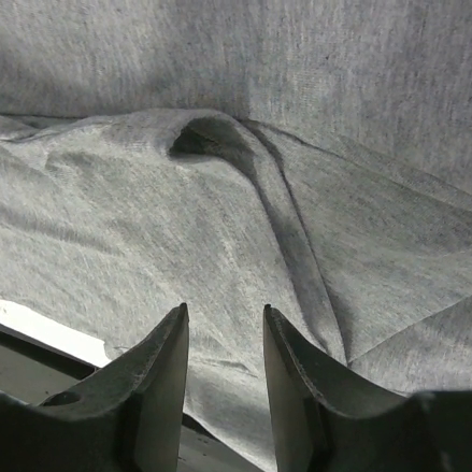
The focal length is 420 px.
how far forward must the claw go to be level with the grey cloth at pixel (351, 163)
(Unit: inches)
1.1 in
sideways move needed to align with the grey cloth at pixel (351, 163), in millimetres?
41 mm to the right
